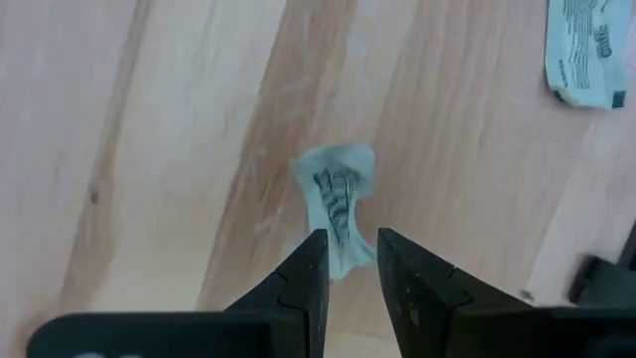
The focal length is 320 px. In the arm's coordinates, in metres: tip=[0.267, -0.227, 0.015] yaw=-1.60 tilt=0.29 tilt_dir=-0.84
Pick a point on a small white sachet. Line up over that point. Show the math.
Small white sachet: pixel (334, 169)
Spot straight below the gripper: (332, 219)
Gap right in the image ≈ 0.001 m
Gap up in the image ≈ 0.021 m
Image right, in the arm's axes = (cos(yaw), sin(yaw)) = (cos(-1.60), sin(-1.60)) = (-0.029, -1.000)
Image up, in the arm's axes = (-sin(yaw), cos(yaw)) = (1.000, -0.029)
Move = gap right * image right + gap up * image up = 0.001 * (-0.029, -1.000) + 0.021 * (1.000, -0.029) = (0.021, -0.002) m
Target = tip + move = (0.267, -0.227) + (0.021, -0.002) = (0.288, -0.229) m
Length of the move = sqrt(0.021^2 + (-0.002)^2) = 0.021 m
Already lined up (within 0.02 m)? 0.021 >= 0.02, so no
